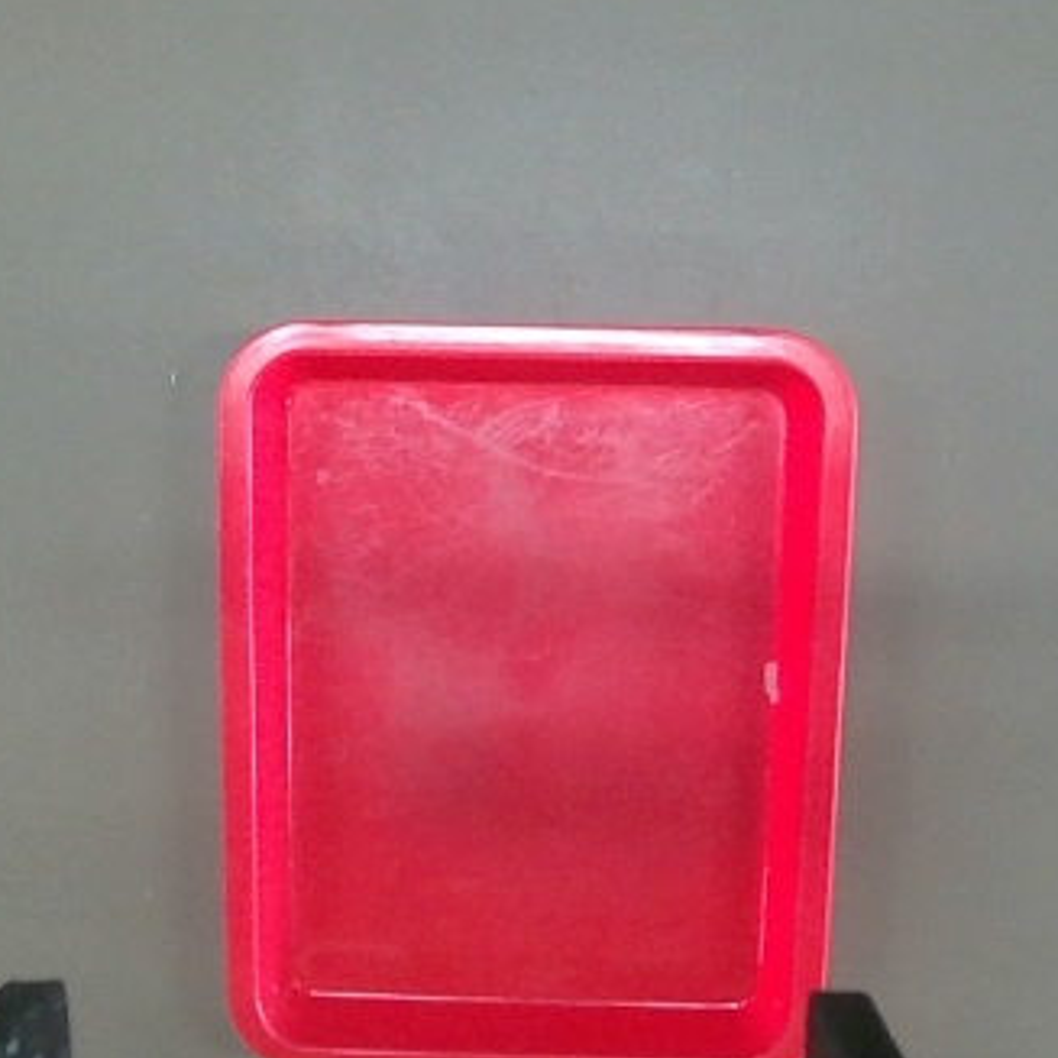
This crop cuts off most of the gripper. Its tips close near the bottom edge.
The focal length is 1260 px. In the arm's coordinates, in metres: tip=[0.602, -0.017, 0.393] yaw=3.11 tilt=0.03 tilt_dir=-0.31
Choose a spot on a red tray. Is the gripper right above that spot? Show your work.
Red tray: pixel (535, 564)
Spot straight below the gripper: (528, 599)
Gap right in the image ~ 0.003 m
Gap up in the image ~ 0.016 m
Image right, in the arm's axes = (cos(yaw), sin(yaw)) = (cos(3.11), sin(3.11)) = (-1.000, 0.032)
Image up, in the arm's axes = (-sin(yaw), cos(yaw)) = (-0.032, -1.000)
Move = gap right * image right + gap up * image up = 0.003 * (-1.000, 0.032) + 0.016 * (-0.032, -1.000) = (-0.004, -0.016) m
Goal = tip + move = (0.602, -0.017) + (-0.004, -0.016) = (0.598, -0.033) m
Distance to move = sqrt((-0.004)**2 + (-0.016)**2) = 0.016 m
Lined up (within 0.02 m)? 0.016 < 0.02, so yes
